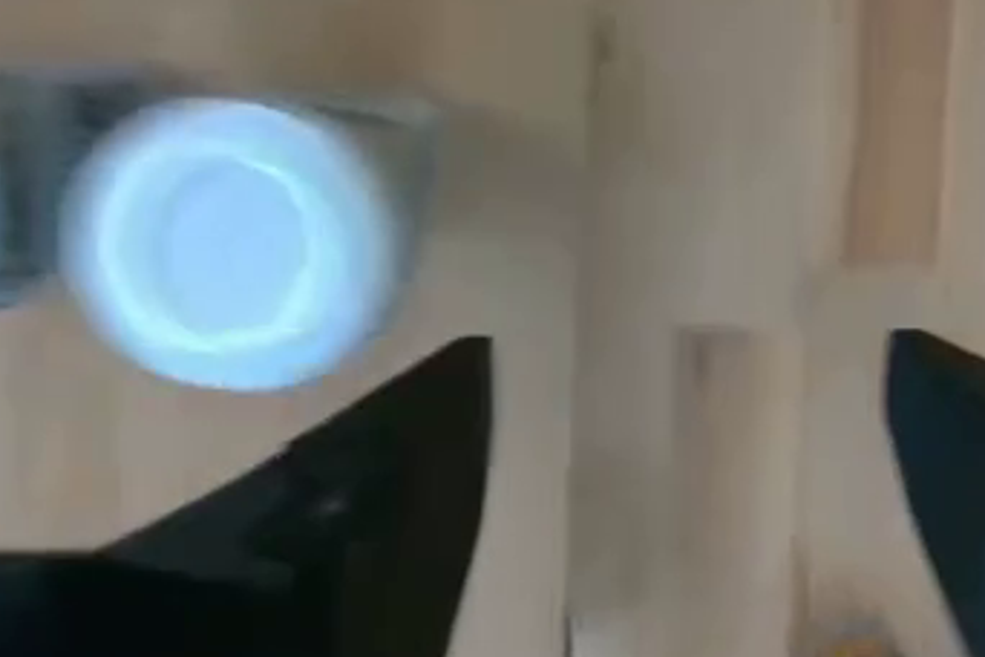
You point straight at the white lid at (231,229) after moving seven centimetres left and one centimetre up.
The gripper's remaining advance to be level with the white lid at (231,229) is three centimetres.
